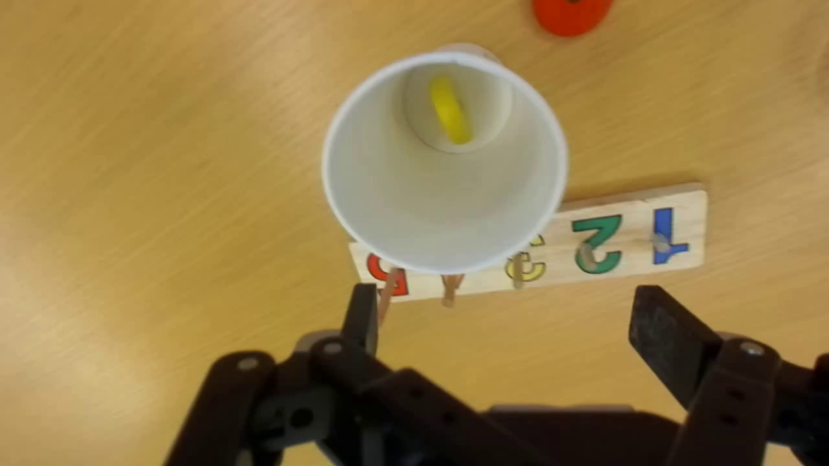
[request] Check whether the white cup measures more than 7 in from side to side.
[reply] no
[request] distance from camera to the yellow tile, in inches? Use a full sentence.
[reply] In camera coordinates, the yellow tile has a depth of 9.6 in.
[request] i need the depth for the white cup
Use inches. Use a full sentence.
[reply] The camera's distance to the white cup comes out to 9.0 in.
